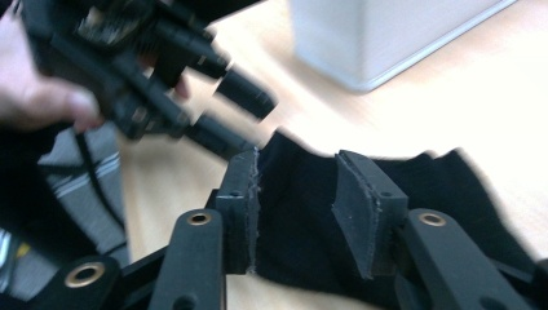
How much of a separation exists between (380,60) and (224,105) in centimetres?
13.8

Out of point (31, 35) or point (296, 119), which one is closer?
point (31, 35)

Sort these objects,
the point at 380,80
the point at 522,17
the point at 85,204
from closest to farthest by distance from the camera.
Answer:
1. the point at 380,80
2. the point at 522,17
3. the point at 85,204

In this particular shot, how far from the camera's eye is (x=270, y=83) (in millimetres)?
266

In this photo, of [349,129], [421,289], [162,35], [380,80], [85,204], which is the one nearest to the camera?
[421,289]

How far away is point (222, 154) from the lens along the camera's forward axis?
16.7 cm

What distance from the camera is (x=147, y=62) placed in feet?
0.610

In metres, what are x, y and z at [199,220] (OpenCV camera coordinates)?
(-0.018, 0.016, 0.070)

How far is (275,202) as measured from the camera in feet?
0.573

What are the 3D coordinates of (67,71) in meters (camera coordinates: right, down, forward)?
(-0.099, -0.040, 0.134)

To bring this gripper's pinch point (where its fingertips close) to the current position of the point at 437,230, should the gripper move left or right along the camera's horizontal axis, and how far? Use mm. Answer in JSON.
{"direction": "right", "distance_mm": 29}

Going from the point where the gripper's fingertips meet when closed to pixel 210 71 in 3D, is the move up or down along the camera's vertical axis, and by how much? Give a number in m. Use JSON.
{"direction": "up", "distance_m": 0.064}

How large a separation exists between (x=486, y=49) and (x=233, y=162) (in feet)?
0.814

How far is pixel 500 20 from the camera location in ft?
0.825

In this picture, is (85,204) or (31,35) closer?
(31,35)

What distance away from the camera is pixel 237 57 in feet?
1.032

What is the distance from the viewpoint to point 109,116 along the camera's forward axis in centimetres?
14.1

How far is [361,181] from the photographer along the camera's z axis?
8.2 cm

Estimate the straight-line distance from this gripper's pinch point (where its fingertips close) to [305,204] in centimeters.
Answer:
6.1

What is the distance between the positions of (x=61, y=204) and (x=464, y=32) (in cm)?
50.5

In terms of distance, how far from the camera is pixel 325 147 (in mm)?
198

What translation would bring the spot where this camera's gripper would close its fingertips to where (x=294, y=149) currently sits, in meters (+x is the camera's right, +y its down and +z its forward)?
(0.005, -0.010, 0.080)

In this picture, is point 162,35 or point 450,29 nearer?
point 162,35

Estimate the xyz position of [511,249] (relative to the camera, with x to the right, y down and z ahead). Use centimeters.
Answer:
(9.3, 3.7, 10.9)

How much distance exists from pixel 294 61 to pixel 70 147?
1.502 metres

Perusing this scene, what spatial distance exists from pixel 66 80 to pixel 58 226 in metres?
0.322

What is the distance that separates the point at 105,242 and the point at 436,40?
3.615ft
